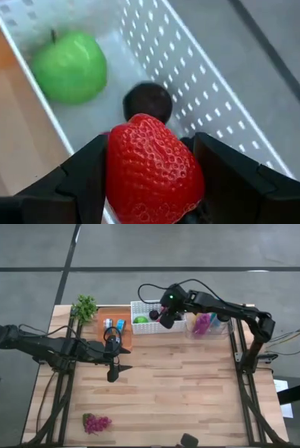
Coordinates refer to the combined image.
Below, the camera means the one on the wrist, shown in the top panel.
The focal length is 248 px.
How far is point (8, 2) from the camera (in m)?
0.202
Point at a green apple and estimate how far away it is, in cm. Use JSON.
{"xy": [68, 67], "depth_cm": 23.8}
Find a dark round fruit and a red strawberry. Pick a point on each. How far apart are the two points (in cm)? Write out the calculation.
Dark round fruit: at (148, 101), depth ~ 26.6 cm
Red strawberry: at (153, 175), depth ~ 8.7 cm
Offset in the image plane ~ 3.0 cm
Depth offset = 26.6 - 8.7 = 17.9 cm
Total distance = sqrt(offset in the image plane**2 + depth offset**2) = sqrt(3.0**2 + 17.9**2) = 18.1 cm
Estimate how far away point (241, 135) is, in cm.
22.0
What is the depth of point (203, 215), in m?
0.244
